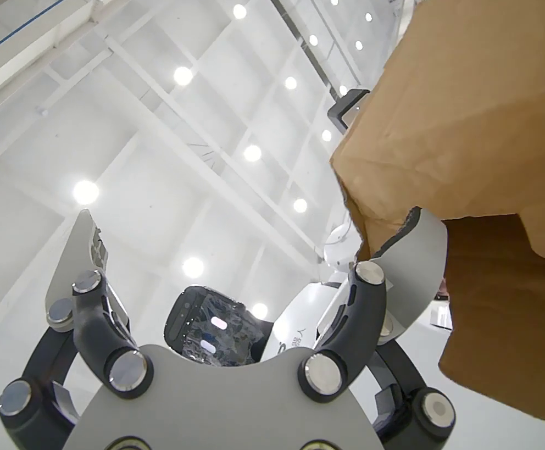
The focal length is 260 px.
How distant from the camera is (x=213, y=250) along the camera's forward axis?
4666 mm

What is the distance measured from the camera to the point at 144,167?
4001 mm

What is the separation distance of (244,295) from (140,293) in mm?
1821

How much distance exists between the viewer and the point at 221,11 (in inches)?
176.83

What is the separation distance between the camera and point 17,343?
134.59 inches

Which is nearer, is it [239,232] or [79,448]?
[79,448]

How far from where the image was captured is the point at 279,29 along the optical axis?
5.254 meters

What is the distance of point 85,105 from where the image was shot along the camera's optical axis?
352.7 cm

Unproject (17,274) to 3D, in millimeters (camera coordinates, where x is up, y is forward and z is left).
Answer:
(-760, 3328, 3673)

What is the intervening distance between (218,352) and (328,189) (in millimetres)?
5701

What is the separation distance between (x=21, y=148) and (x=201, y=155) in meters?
2.627

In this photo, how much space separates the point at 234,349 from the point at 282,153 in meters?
5.186

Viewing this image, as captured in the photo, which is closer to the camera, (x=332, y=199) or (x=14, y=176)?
(x=14, y=176)

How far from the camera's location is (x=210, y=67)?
4.489m

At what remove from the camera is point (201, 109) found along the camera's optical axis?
4453mm

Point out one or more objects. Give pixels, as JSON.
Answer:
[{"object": "carton", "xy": [477, 102]}]

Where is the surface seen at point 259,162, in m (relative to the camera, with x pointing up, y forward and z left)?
(1.167, 5.150, 0.361)

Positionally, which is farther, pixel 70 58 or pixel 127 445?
pixel 70 58
